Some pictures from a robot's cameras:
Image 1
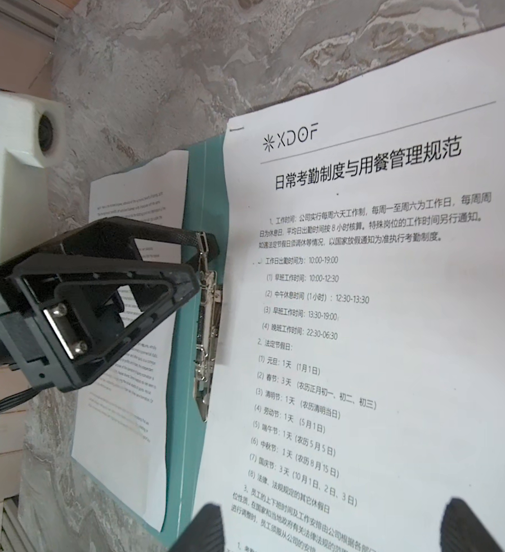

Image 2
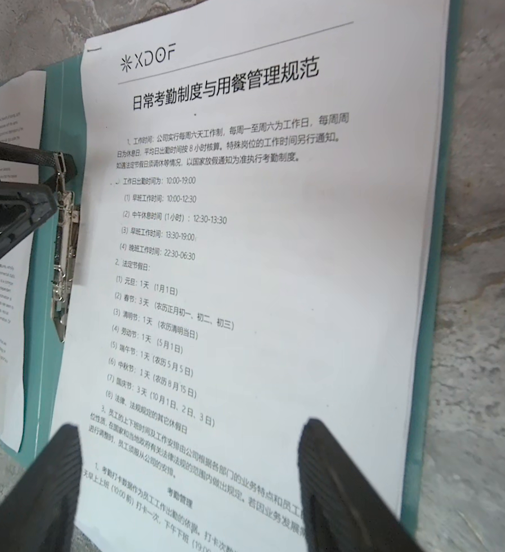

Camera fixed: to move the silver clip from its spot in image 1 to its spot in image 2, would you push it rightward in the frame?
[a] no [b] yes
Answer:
[a]
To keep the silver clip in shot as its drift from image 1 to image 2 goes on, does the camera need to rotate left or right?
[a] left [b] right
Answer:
[a]
